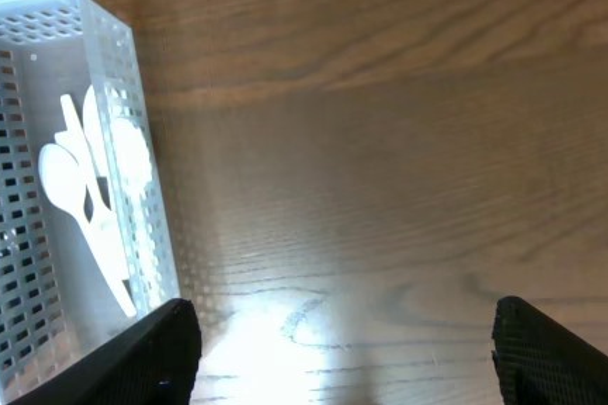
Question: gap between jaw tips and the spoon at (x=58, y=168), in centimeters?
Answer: 38.7 centimeters.

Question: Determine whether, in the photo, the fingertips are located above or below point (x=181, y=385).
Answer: Above.

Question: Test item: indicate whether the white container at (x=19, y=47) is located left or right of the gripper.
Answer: Left.

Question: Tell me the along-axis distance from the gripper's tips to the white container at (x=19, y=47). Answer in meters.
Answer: 0.324 meters.

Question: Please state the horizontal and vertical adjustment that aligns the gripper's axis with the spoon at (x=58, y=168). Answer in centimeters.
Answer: Left 24.5 centimeters and down 9.4 centimeters.

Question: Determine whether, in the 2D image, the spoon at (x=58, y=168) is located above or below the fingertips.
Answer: Above.

